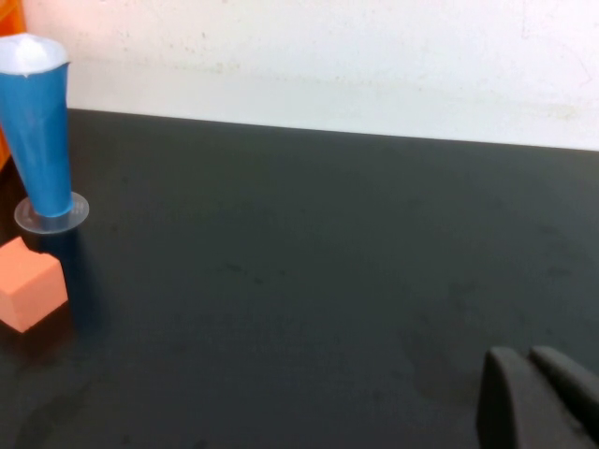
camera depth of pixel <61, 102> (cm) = 38.0
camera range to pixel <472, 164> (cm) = 57.8
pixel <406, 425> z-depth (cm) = 33.2
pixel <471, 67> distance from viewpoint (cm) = 59.1
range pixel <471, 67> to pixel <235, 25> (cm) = 24.8
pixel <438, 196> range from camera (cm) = 52.3
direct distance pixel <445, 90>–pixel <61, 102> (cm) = 39.6
